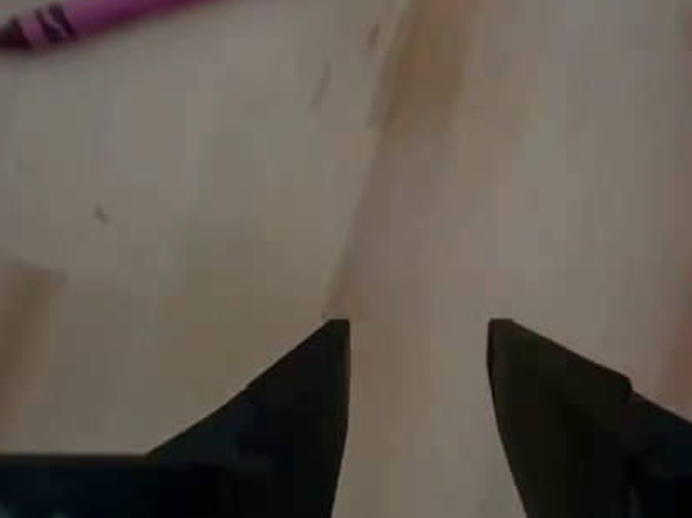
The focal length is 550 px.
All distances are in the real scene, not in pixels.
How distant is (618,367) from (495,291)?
55 mm

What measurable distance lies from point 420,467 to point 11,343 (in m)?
0.12

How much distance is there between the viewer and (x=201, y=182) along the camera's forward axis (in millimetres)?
154

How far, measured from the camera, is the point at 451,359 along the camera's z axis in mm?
171

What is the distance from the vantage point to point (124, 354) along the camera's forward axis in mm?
150

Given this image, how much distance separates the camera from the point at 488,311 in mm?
174

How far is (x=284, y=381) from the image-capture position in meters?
0.08

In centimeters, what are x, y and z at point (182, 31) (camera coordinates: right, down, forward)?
(-4.4, -6.2, 15.3)

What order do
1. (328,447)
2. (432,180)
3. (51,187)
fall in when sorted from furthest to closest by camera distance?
(432,180) > (51,187) > (328,447)

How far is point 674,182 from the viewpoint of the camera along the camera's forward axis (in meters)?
0.19

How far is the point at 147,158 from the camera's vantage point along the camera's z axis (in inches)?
5.95

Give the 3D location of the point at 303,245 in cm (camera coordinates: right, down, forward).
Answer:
(-1.2, -0.4, 16.0)

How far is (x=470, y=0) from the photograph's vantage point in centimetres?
17.2

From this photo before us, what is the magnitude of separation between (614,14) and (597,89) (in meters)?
0.03

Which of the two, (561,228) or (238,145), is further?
(561,228)

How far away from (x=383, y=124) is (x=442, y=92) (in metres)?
0.02

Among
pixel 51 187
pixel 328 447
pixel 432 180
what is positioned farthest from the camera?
pixel 432 180

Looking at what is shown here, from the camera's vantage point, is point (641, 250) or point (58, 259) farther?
point (641, 250)

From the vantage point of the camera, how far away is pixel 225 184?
0.510 ft

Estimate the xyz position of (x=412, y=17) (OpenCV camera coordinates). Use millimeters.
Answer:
(21, -74, 168)

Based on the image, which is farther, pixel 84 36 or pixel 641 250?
pixel 641 250

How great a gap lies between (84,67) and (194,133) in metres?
0.03

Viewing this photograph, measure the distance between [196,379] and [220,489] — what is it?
120 millimetres
